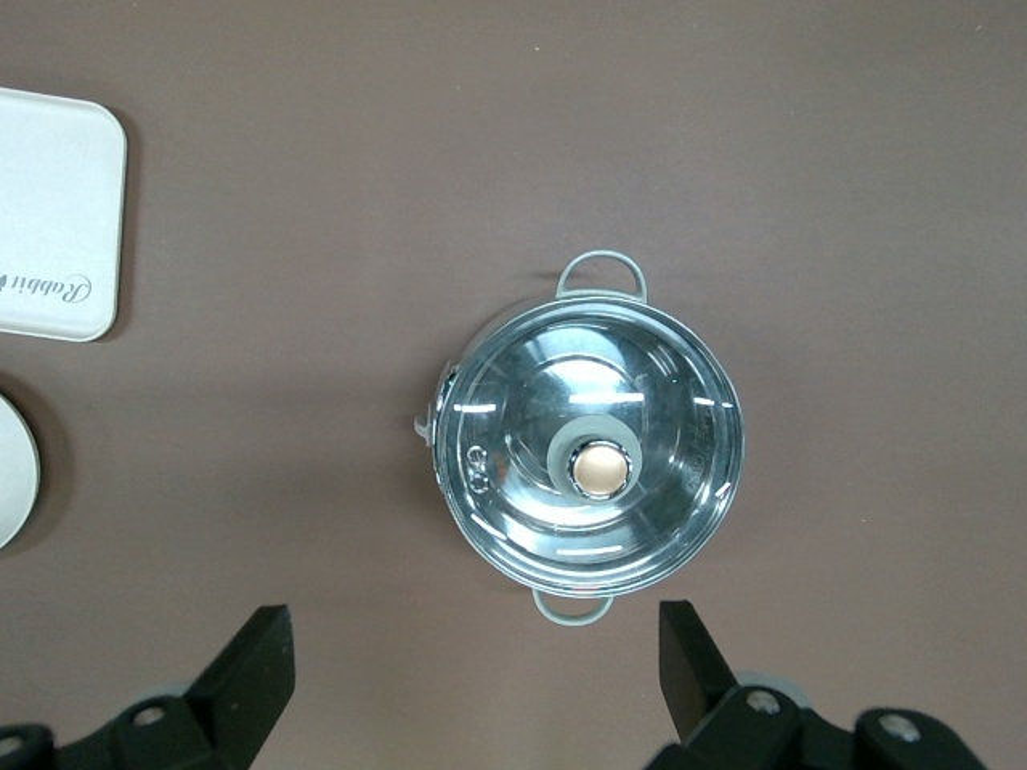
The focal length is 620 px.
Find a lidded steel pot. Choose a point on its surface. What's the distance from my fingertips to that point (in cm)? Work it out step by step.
Where the fingertips would meet: at (476, 613), depth ~ 16.4 cm
Lidded steel pot: at (591, 453), depth ~ 43.3 cm
Ahead = object depth - fingertip depth = 43.3 - 16.4 = 26.9 cm
Right of the fingertips ~ 6.2 cm
Down from the fingertips ~ -1.4 cm
Total distance = sqrt(ahead**2 + right**2 + down**2) = sqrt(26.9**2 + 6.2**2 + (-1.4)**2) = 27.6 cm
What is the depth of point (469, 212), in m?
0.590
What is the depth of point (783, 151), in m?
0.587
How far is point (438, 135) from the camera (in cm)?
58.0
